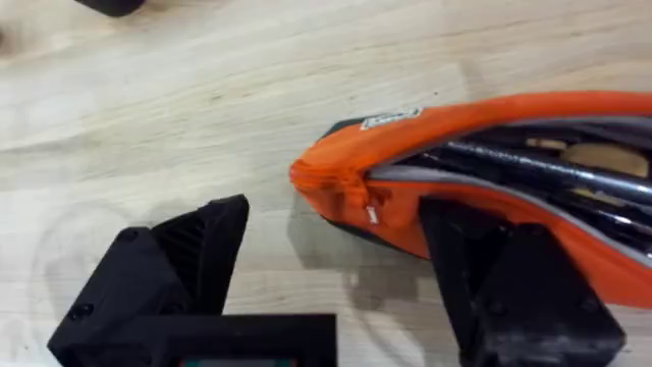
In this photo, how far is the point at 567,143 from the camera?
0.204 metres

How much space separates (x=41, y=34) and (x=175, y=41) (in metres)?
0.180

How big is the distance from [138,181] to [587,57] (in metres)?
0.365

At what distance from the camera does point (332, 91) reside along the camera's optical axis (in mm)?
283

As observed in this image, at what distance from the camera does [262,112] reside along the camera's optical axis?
303 mm

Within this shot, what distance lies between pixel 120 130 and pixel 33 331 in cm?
23.5

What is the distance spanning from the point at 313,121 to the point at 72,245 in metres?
0.281

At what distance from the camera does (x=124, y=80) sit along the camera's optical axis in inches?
13.91

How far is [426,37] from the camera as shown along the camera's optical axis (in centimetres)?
26.1

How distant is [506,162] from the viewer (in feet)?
0.679

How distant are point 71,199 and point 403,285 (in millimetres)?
335

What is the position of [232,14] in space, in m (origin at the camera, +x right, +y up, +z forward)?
(-0.082, 0.138, 0.314)

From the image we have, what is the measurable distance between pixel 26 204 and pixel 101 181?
10.9cm

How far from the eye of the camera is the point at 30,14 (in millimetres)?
399

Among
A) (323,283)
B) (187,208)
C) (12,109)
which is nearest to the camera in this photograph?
(323,283)

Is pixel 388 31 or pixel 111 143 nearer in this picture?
pixel 388 31

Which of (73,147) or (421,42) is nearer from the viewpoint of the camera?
(421,42)

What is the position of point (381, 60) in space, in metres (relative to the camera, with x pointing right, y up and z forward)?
(0.037, 0.085, 0.271)

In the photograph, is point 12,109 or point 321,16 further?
point 12,109

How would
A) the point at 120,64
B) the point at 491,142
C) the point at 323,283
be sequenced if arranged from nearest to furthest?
the point at 491,142
the point at 323,283
the point at 120,64

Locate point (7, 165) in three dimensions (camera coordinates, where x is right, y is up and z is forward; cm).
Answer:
(-35.4, 1.4, 40.8)

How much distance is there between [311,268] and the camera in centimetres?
28.7

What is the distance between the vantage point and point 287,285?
0.961 feet
